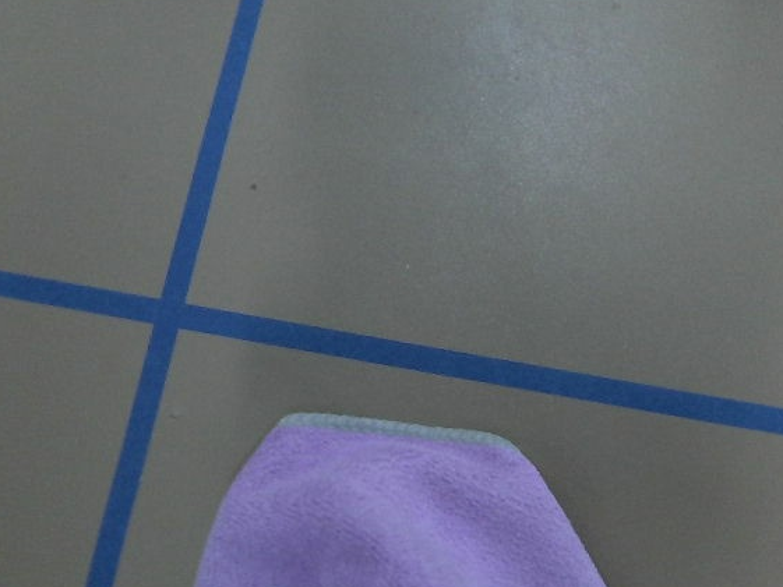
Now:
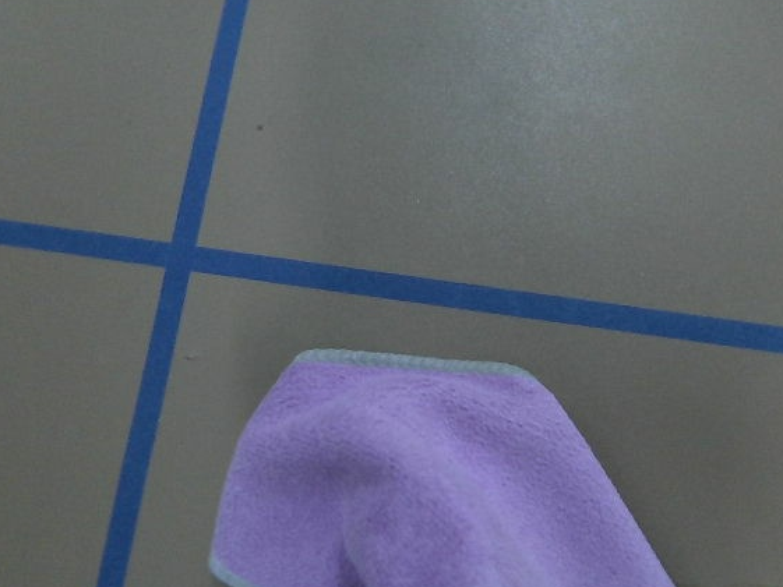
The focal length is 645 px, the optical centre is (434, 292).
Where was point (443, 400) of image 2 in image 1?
[426, 472]
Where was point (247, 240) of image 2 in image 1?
[237, 299]
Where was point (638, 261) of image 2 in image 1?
[622, 334]
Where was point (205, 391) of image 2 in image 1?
[188, 450]
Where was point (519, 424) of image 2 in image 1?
[501, 498]
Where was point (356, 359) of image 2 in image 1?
[341, 423]
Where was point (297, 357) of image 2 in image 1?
[283, 420]
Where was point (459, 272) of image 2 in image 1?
[446, 339]
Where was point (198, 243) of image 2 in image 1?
[188, 300]
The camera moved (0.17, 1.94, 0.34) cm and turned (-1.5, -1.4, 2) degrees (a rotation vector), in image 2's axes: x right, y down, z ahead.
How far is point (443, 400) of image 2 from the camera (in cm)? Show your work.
In image 1: (426, 472)
Lens distortion: small
Corrected for the turn = (426, 472) rotated by (1.5, 1.4, -2) degrees = (448, 454)
Parallax in y = 454 - 400 = 54 px
Pixels from centre = 454 - 292 = 162 px
Depth = (focal length · move down - pixels from centre · move ahead) / parallax = (645 · 1.94 - 162 · 0.34) / 54 = (1251.3 - 55.08) / 54 = 1196.22 / 54 = 22.2 cm
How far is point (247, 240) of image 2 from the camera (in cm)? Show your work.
In image 1: (237, 299)
Lens distortion: small
Corrected for the turn = (237, 299) rotated by (1.5, 1.4, -2) degrees = (254, 289)
Parallax in y = 289 - 240 = 49 px
Pixels from centre = 289 - 292 = -3 px
Depth = (focal length · move down - pixels from centre · move ahead) / parallax = (645 · 1.94 - (-3) · 0.34) / 49 = (1251.3 - (-1.02)) / 49 = 1252.32 / 49 = 25.6 cm
